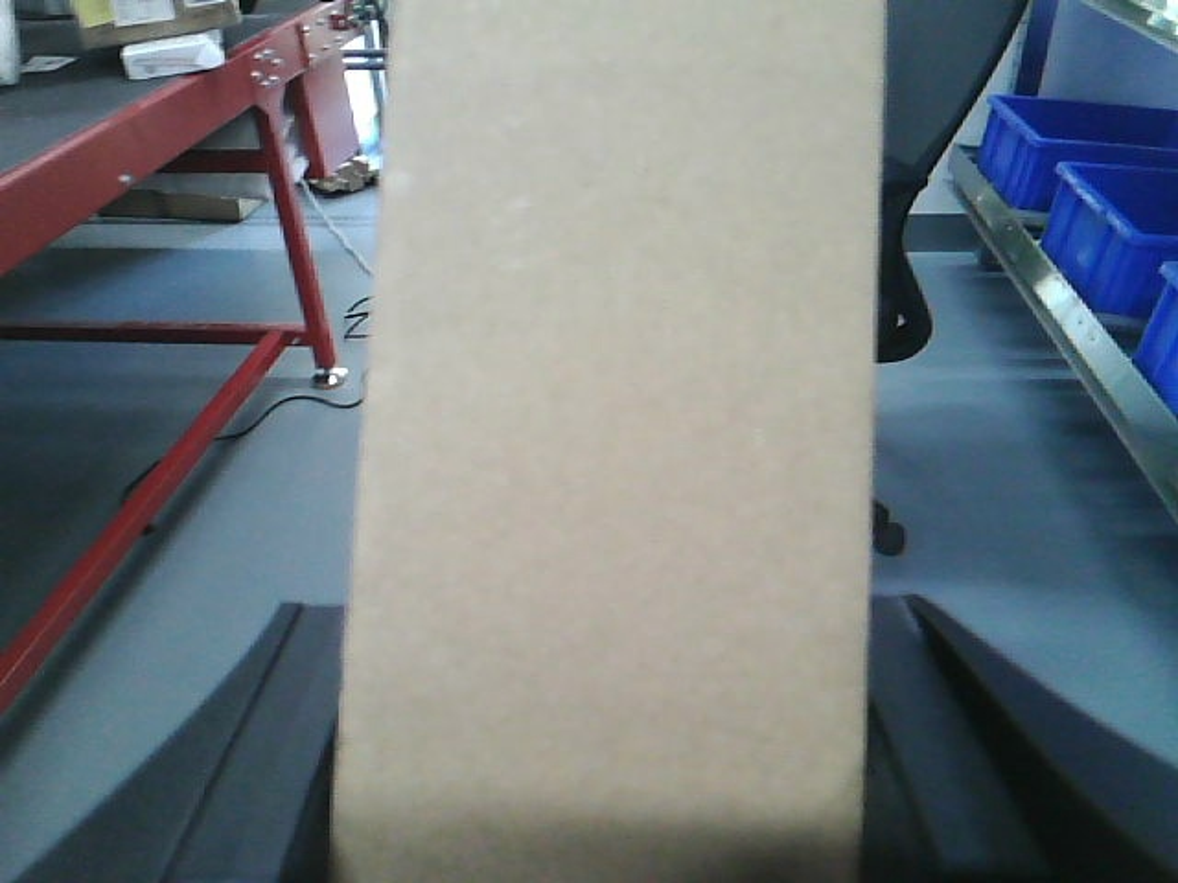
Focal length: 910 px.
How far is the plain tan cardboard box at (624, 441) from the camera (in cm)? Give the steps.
Actual size ≈ 4.4 cm
Edge pixels: (366, 434), (868, 448)
Apparent size = √((868 − 366)² + (448 − 434)²) = 502 px
Depth = focal length × actual size ÷ apparent size = 910 × 4.4 ÷ 502 = 8.0 cm
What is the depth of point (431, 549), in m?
0.08
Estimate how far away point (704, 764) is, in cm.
7.5
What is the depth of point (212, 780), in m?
0.08
